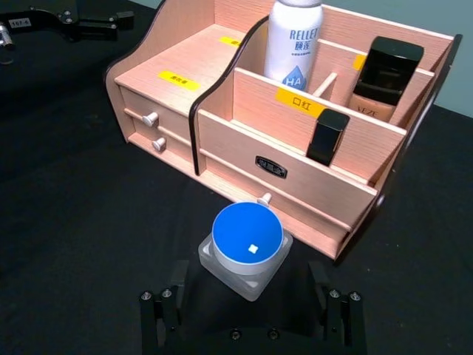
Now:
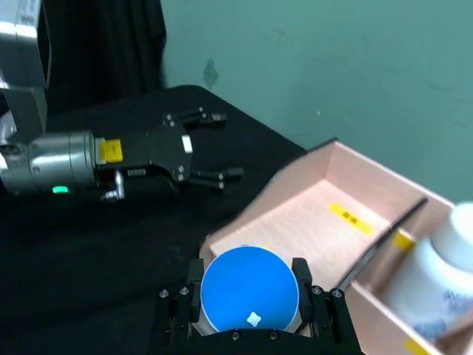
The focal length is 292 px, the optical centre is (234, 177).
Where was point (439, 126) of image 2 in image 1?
out of view
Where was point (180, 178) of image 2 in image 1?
[69, 21]
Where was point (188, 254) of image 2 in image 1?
[107, 118]
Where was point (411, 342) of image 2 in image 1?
[279, 91]
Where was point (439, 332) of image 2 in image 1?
[299, 81]
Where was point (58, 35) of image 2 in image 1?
out of view
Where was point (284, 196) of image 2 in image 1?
[177, 34]
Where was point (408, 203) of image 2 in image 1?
hidden
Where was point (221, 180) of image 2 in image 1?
[112, 21]
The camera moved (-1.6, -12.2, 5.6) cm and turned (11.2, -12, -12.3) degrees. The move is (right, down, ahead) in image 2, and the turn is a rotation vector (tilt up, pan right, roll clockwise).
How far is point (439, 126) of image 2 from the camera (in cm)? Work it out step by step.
Same point in image 1: out of view, so can't triangulate
Depth by eye: about 36.8 cm
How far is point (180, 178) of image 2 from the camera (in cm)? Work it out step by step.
Same point in image 1: (69, 21)
Lens distortion: small
With the camera's turn undone = (69, 21) rotated by (-11.2, 12, 12.3) degrees = (176, 76)
Shift in y = 76 - 178 = -102 px
Pixels from centre = 76 - 177 = -101 px
Depth = (focal length * move down - pixels from centre * move ahead) / shift = (292 * (-12.2) - (-101) * 5.6) / (-102) = (-3562.4 - (-565.6)) / (-102) = -2996.8 / (-102) = 29.4 cm
